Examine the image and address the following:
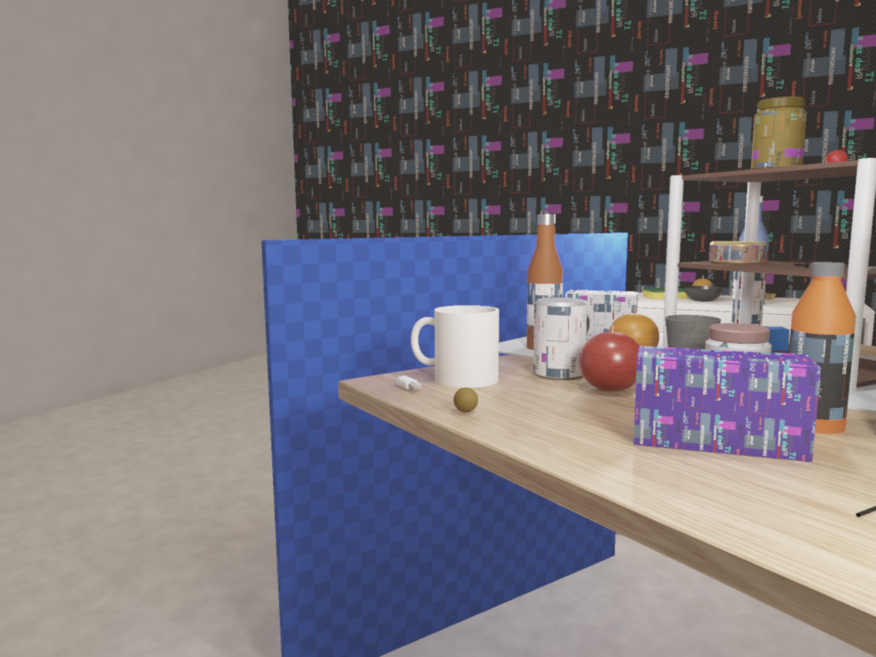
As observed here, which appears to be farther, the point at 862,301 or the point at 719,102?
the point at 719,102

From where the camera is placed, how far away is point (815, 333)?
674 millimetres

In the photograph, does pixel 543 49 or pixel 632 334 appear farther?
pixel 543 49

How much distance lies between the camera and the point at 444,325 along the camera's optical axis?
885 millimetres

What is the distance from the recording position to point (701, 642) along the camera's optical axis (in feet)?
4.495

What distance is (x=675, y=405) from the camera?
63.3 centimetres

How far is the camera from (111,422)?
9.637 feet

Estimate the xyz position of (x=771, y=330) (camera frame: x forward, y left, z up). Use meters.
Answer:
(1.077, -0.548, -0.004)

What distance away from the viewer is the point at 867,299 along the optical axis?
3252 millimetres

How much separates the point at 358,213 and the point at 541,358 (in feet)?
12.096

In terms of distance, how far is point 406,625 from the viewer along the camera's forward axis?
1.363 metres

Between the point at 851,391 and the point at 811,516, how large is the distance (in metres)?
0.434

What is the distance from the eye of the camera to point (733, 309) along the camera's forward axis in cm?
124.2

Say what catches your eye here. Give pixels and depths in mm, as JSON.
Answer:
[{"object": "ball", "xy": [465, 399], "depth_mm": 754}, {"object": "plug", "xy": [408, 383], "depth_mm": 870}]

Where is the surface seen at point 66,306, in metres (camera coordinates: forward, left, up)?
(3.154, 1.791, 0.105)

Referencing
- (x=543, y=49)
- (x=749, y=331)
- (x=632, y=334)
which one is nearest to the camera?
(x=749, y=331)

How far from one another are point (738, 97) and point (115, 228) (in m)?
3.277

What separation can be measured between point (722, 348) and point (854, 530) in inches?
12.53
